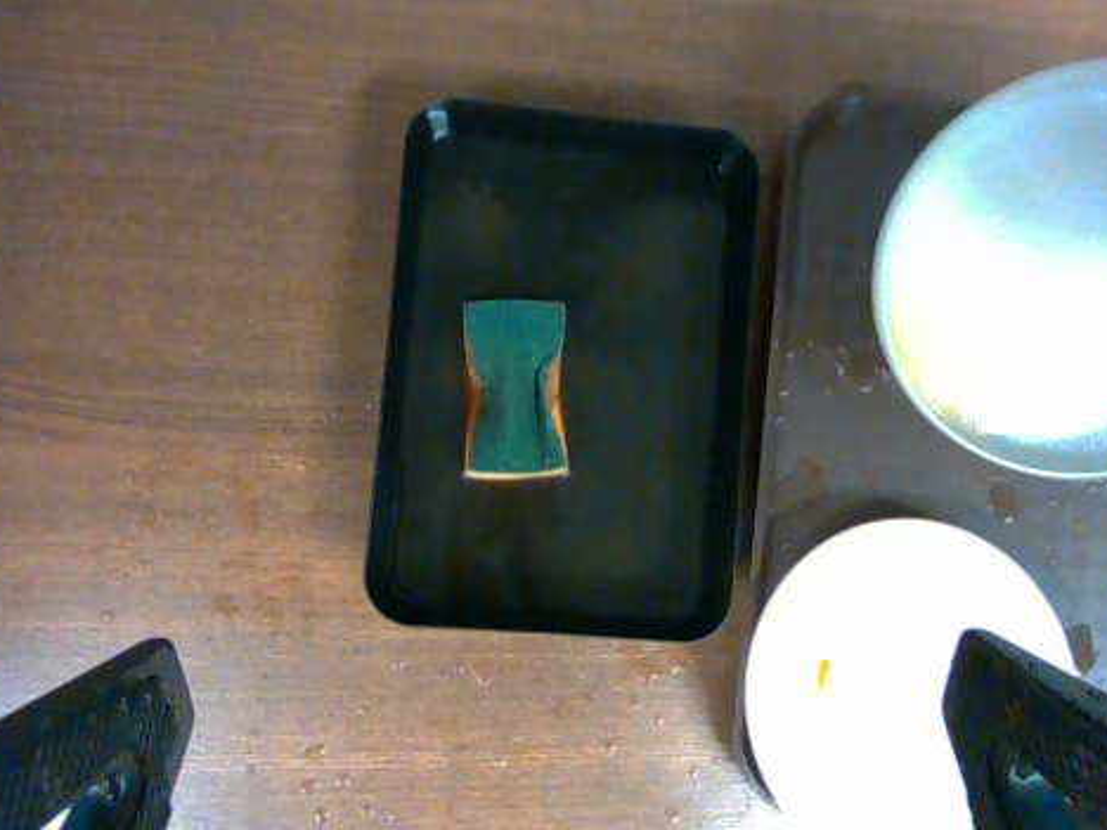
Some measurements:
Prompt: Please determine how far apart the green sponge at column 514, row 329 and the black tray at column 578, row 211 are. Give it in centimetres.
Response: 8.7 cm

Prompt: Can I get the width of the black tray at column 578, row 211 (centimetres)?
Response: 20.1 cm

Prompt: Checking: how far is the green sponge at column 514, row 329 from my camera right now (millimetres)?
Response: 406 mm

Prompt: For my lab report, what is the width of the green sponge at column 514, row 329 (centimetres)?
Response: 4.7 cm

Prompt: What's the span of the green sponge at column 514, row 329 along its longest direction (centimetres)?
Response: 9.3 cm

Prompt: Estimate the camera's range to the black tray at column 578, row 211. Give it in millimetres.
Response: 442 mm

